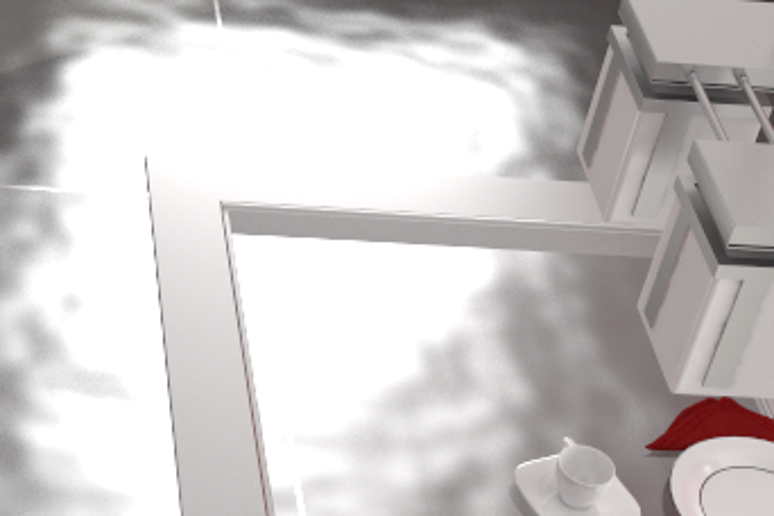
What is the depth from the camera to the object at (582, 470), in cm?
216.8
